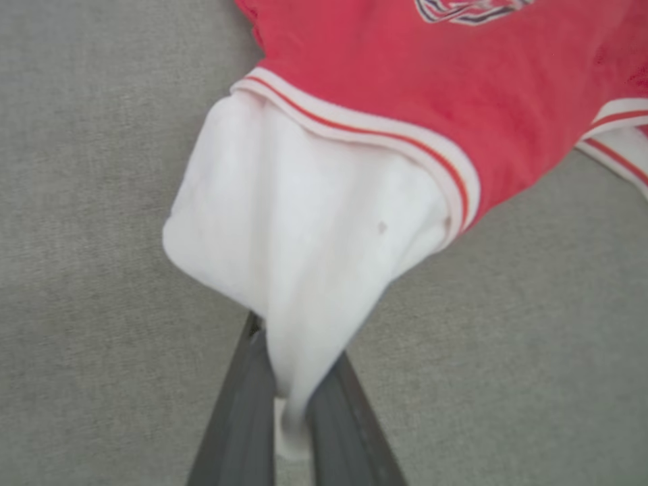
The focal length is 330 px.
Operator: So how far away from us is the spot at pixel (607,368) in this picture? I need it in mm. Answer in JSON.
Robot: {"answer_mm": 178}
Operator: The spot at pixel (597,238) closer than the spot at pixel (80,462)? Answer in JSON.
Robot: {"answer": false}
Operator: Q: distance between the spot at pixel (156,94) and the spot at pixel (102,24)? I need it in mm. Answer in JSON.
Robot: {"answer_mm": 66}
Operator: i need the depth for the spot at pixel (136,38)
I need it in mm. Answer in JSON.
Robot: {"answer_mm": 178}
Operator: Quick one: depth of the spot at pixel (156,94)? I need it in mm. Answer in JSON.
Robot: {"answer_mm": 170}
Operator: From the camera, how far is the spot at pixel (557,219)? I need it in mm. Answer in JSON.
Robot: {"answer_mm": 185}
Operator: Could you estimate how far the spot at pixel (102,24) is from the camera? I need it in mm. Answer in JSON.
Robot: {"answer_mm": 178}
